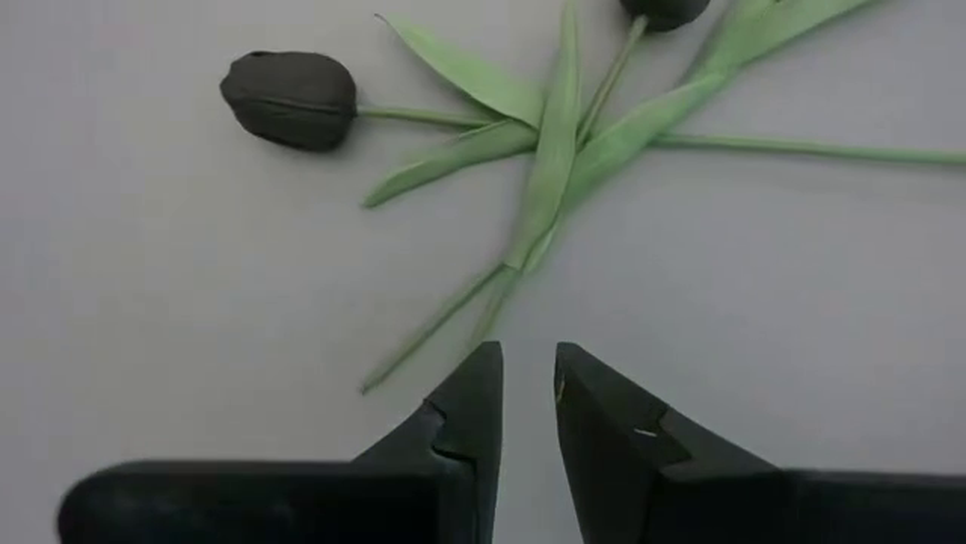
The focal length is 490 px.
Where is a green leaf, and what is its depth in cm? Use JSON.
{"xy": [507, 95], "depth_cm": 19.7}
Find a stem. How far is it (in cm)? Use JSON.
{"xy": [433, 118], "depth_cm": 19.9}
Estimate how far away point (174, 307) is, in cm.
20.7
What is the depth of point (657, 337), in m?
0.21
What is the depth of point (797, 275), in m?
0.21
